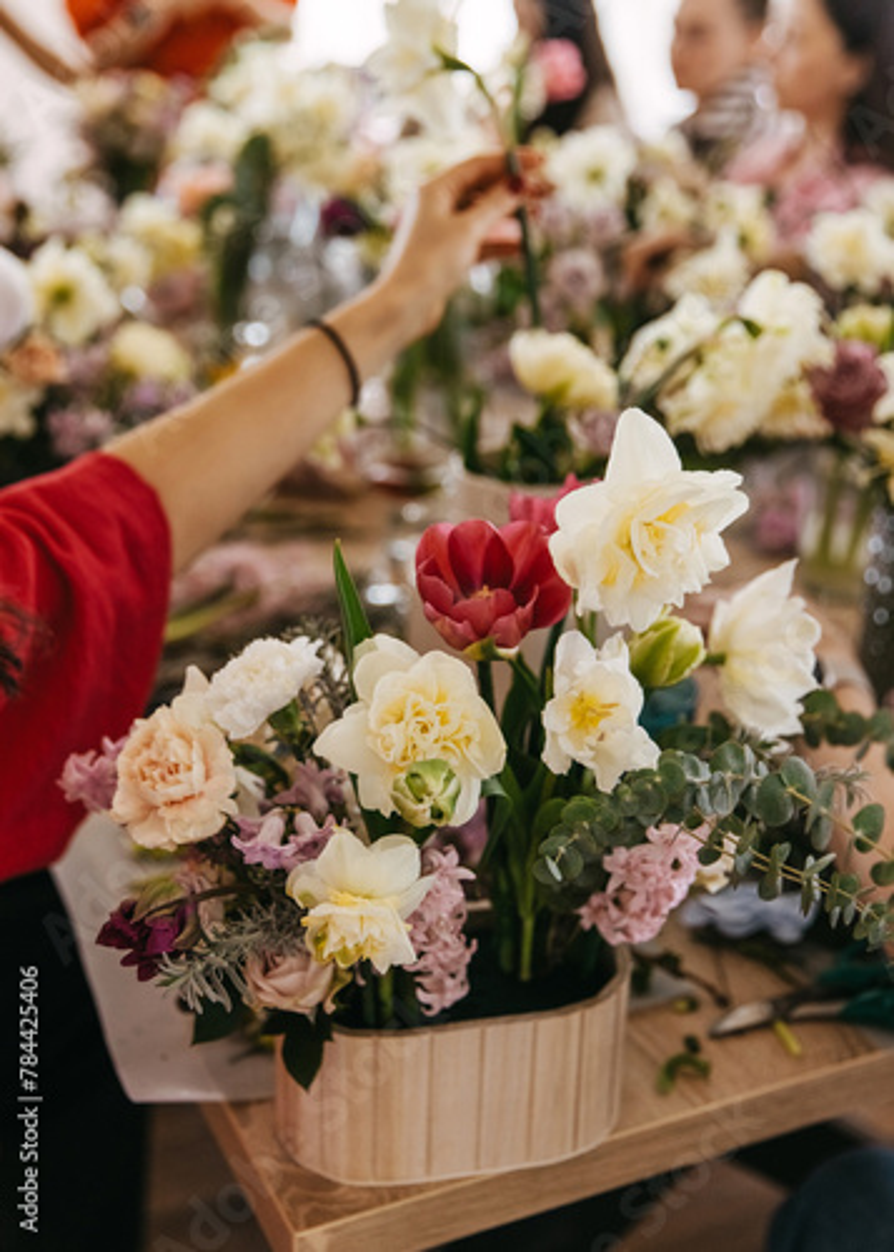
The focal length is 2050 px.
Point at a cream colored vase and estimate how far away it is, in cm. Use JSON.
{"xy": [462, 1095], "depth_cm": 105.0}
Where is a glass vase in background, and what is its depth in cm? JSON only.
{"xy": [837, 527], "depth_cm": 188.3}
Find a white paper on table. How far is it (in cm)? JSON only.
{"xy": [141, 1002], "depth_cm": 119.1}
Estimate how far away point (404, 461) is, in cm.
205.7
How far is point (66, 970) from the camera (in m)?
1.37
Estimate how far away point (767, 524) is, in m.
1.98
